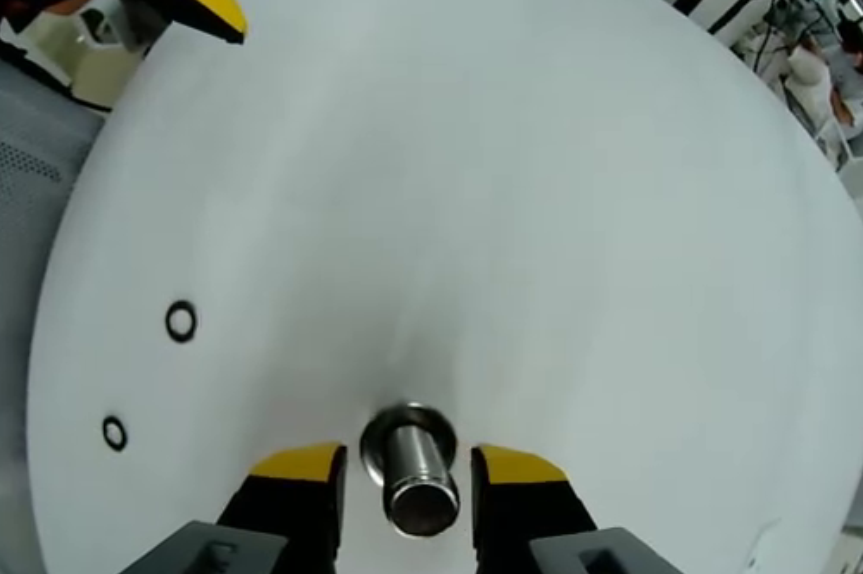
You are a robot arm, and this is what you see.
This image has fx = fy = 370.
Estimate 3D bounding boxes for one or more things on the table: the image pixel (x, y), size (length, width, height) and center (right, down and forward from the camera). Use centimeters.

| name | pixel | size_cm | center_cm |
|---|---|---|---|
| metal cylinder | [420, 495] | [2.1, 1.7, 6.8] | [-0.5, 5.5, 10.9] |

